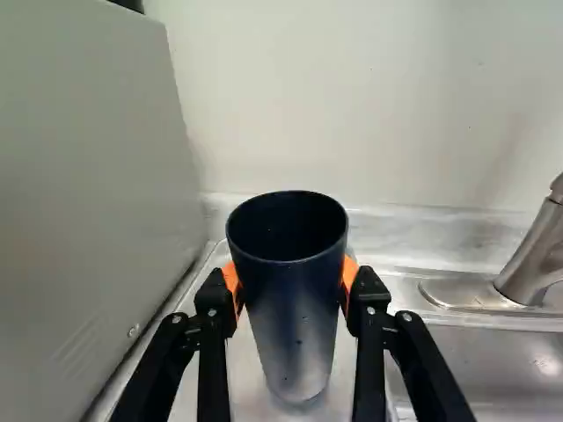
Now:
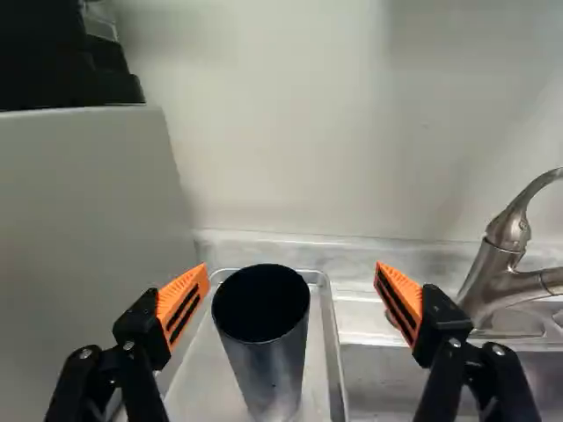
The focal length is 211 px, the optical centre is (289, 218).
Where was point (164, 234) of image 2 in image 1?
[167, 184]
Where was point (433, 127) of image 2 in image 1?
[490, 65]
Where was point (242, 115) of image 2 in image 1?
[260, 48]
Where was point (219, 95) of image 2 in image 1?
[234, 21]
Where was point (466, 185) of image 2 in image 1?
[521, 141]
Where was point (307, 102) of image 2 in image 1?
[340, 29]
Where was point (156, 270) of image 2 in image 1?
[158, 225]
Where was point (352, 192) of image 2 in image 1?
[385, 149]
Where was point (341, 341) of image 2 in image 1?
hidden
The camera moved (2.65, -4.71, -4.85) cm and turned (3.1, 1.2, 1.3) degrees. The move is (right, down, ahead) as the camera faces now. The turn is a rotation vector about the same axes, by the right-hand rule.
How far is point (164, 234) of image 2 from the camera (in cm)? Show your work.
Same point in image 1: (167, 184)
Lens distortion: small
With the camera's turn undone = (167, 184) rotated by (-3.1, -1.2, -1.3) degrees = (161, 198)
Parallax in y = 198 - 234 = -36 px
Pixels from centre = 198 - 218 = -20 px
Depth = (focal length * move down - pixels from centre * move ahead) / parallax = (211 * (-4.71) - (-20) * (-4.85)) / (-36) = (-993.81 - 97) / (-36) = -1090.81 / (-36) = 30.3 cm
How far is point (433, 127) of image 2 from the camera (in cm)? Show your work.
Same point in image 1: (490, 65)
Lens distortion: too large to triangulate
Depth by eye ≈ 32.7 cm
